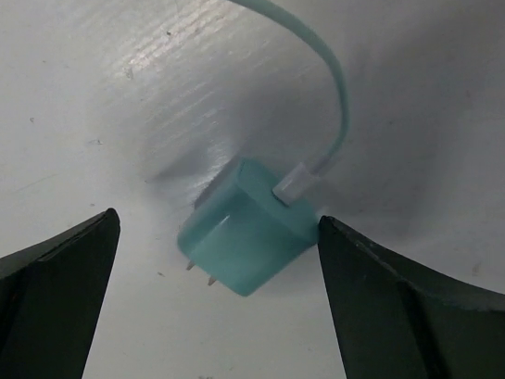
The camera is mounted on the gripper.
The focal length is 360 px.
The distance between the camera and the teal plug comes out to fourteen centimetres.
The side of the gripper that the teal plug is on is the right.
